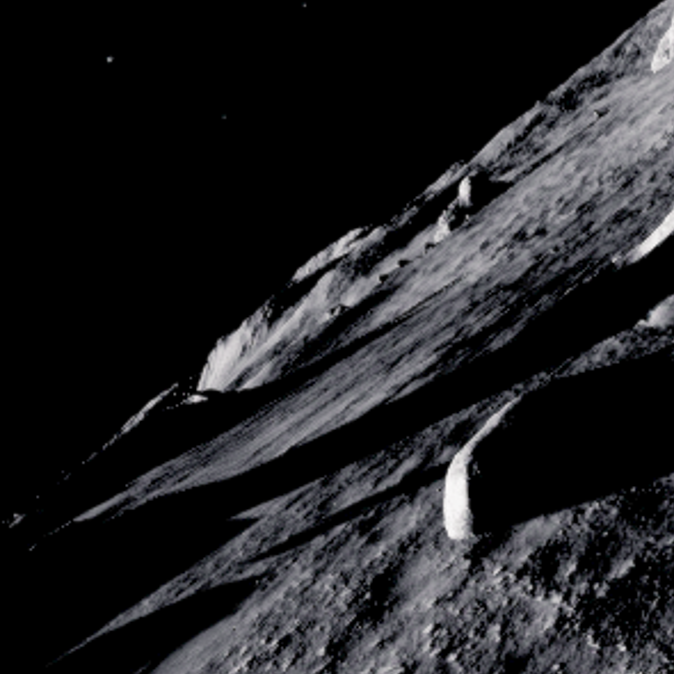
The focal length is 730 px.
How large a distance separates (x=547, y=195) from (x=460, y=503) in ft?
192

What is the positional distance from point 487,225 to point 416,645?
249ft

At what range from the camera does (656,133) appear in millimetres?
46346

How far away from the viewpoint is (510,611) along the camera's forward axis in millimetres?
4262

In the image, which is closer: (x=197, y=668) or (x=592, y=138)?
(x=197, y=668)

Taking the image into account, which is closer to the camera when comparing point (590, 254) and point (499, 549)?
point (499, 549)

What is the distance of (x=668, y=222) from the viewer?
11758 millimetres

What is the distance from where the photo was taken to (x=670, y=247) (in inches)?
431

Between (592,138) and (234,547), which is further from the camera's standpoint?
(592,138)

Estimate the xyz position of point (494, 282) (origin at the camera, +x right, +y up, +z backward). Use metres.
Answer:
(6.86, 2.12, -32.27)

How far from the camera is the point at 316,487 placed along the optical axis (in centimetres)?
1142

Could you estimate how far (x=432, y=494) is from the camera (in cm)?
753

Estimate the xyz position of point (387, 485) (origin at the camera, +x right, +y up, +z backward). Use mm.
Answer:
(644, -1907, -9017)

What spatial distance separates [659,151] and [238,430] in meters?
25.4

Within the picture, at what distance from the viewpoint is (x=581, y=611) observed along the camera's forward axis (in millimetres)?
3824

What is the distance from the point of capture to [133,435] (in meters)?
54.4

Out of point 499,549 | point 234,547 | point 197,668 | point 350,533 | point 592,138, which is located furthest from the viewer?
point 592,138

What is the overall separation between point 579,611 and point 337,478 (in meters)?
7.51

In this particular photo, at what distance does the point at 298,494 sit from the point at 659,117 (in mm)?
50984

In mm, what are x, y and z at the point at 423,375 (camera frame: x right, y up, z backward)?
(2037, -999, -16984)

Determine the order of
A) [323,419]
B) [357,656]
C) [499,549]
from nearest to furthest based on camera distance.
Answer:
[357,656], [499,549], [323,419]

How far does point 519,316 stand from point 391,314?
4419 cm

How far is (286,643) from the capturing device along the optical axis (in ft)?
19.1
